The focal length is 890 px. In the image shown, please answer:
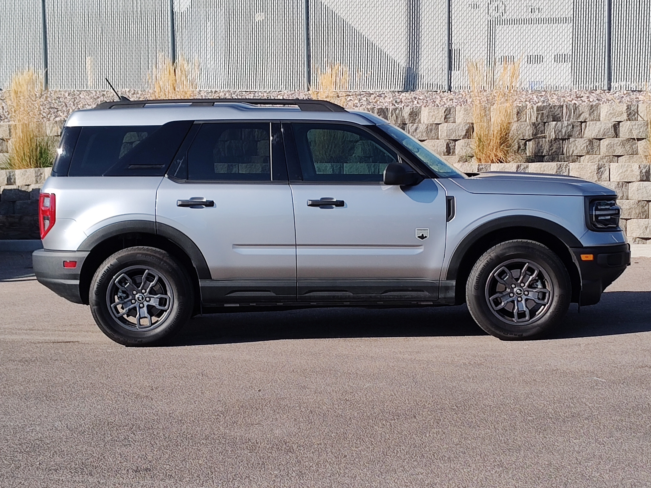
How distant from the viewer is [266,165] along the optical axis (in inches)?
277

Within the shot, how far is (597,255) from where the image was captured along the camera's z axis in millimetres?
6934

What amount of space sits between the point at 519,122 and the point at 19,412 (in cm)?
1060

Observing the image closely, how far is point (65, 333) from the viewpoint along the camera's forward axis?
753 centimetres

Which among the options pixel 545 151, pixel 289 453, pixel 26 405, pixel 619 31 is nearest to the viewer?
pixel 289 453

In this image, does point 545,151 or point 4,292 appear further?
point 545,151

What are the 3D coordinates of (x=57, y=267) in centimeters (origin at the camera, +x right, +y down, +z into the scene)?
(-211, 18, 698)

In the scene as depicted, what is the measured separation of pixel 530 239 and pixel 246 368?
2.57 m

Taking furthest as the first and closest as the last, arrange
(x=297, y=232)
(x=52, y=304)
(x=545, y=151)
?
(x=545, y=151) → (x=52, y=304) → (x=297, y=232)

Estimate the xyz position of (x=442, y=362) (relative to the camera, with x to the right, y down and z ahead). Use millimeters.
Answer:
(834, 844, 6320)

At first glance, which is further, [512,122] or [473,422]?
[512,122]

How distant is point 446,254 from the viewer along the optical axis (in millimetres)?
6941

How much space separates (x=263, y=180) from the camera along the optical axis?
6998mm

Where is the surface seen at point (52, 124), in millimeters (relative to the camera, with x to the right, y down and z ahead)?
(-4680, -2056, 15192)

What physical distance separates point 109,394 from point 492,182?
3.42m

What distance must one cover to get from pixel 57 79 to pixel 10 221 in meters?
8.43

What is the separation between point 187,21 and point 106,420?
1752cm

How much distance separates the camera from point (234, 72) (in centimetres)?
2127

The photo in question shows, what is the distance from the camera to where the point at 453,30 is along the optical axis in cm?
1982

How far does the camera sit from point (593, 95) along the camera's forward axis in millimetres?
19274

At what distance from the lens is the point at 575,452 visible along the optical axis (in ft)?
14.6

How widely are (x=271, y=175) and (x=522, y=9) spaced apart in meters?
14.5

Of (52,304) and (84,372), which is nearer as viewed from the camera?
(84,372)
